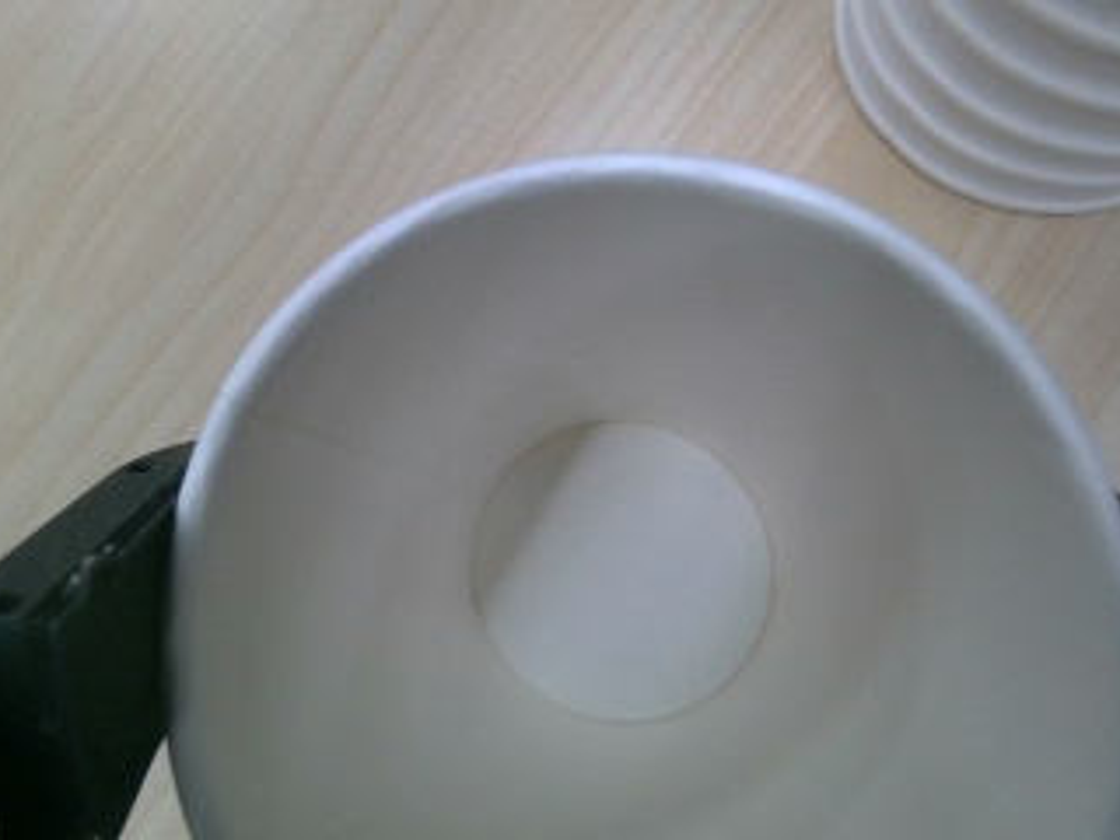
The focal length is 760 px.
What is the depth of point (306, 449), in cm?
7.9
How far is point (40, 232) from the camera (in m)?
0.189
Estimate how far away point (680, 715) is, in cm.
10.5
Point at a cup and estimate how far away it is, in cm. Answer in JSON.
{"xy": [656, 554], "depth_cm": 11.9}
